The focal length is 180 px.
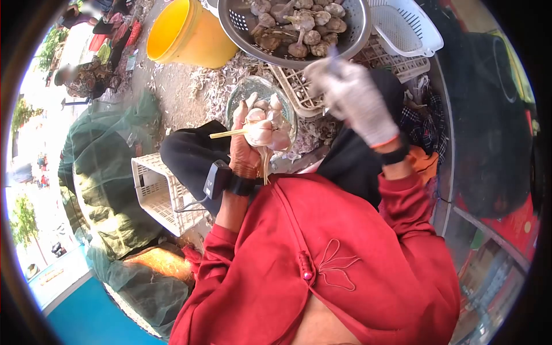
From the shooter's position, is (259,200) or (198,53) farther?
(198,53)

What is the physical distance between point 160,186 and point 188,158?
42.13 inches

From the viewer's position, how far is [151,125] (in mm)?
1147

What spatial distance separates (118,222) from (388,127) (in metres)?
1.577

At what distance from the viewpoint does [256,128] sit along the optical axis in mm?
284

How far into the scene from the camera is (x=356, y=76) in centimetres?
18.6

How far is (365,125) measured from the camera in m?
0.200

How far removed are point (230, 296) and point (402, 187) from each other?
11.75 inches

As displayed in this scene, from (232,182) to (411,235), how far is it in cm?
32.8

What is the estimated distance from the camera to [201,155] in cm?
41.9

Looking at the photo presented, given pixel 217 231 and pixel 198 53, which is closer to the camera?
pixel 217 231

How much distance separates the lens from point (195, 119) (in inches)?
37.25

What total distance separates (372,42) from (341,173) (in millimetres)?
448

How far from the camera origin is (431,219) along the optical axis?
0.631 meters

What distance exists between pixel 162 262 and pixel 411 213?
163.2 cm

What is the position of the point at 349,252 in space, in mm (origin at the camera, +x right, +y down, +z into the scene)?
(96, 100, 201)

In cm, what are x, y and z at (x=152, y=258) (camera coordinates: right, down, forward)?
(-102.9, 68.5, 107.6)

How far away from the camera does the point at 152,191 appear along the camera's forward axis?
1097 millimetres

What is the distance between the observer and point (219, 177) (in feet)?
0.953

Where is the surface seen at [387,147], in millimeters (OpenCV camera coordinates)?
(155, -40, 209)
